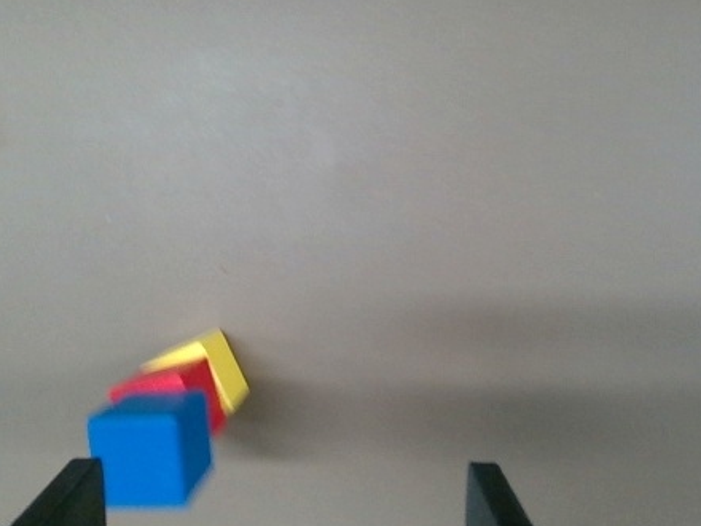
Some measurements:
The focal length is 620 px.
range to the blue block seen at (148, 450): 0.31 metres
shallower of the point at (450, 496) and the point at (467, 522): The point at (467, 522)
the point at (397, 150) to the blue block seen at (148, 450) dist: 0.25 metres
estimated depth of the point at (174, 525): 0.47 metres
